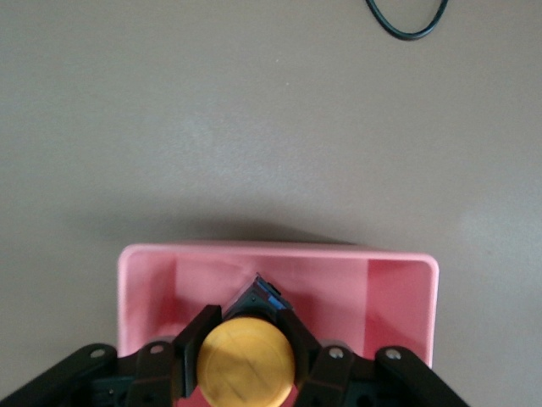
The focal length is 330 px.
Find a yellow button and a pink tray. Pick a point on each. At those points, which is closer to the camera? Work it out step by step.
Yellow button: at (246, 358), depth ≈ 12.6 cm
Pink tray: at (369, 300), depth ≈ 21.7 cm
Comparison: 12.6 < 21.7
Answer: yellow button
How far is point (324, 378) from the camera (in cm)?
9.6
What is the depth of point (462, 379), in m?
0.230
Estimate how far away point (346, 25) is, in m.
0.215
